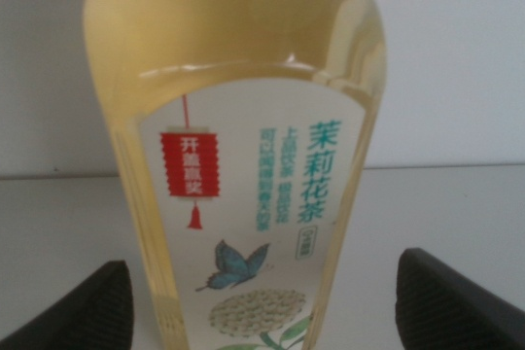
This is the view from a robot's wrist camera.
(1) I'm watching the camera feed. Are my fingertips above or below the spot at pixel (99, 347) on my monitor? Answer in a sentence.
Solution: In the frame, the fingertips are above the spot at pixel (99, 347).
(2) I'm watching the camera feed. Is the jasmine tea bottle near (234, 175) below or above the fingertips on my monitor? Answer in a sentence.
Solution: The jasmine tea bottle near (234, 175) appears above the fingertips in the shot.
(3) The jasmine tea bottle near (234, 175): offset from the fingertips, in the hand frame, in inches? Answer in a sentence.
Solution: The jasmine tea bottle near (234, 175) is 0.3in left, 1.5in up and 0.4in back.
